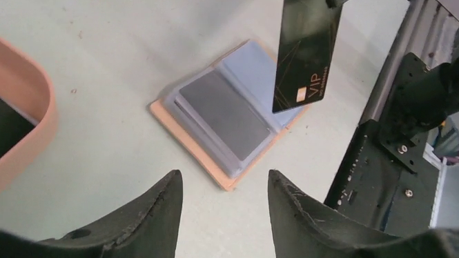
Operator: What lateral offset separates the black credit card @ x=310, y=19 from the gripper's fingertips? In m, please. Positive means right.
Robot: 0.057
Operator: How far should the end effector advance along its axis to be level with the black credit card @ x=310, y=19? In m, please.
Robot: 0.105
